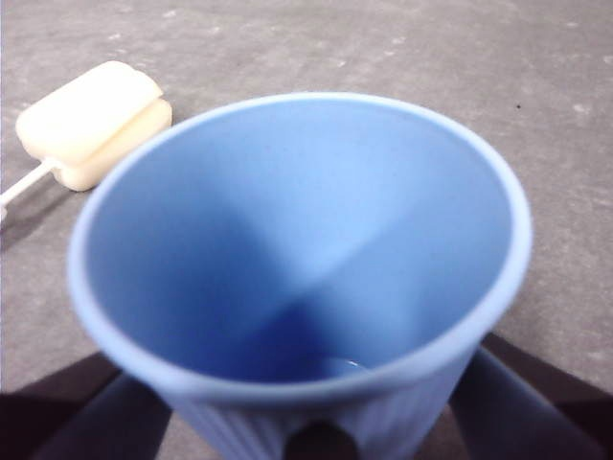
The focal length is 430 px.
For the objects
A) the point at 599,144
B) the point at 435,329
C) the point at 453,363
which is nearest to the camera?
the point at 453,363

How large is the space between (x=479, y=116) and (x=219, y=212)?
23.2cm

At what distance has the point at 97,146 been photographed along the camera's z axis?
0.239 metres

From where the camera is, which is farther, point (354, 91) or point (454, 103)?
point (354, 91)

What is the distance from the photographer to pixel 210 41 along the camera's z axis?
1.328 ft

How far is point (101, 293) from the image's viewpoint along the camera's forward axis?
2.85 inches

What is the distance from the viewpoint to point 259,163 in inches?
4.45

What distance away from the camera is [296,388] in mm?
56

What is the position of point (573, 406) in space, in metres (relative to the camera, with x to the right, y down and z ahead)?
(0.045, 0.031, 0.075)

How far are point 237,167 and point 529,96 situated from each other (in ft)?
0.870

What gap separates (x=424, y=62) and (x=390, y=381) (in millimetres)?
339

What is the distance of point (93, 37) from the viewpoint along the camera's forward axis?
16.94 inches

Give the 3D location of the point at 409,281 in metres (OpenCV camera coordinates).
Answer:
(0.026, 0.015, 0.119)

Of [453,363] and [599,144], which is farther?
[599,144]

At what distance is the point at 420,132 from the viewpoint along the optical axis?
0.321ft

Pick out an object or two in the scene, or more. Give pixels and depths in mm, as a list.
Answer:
- cup (298, 249): 131 mm

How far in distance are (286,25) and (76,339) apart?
35.0 centimetres

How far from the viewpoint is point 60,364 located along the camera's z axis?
0.581 feet
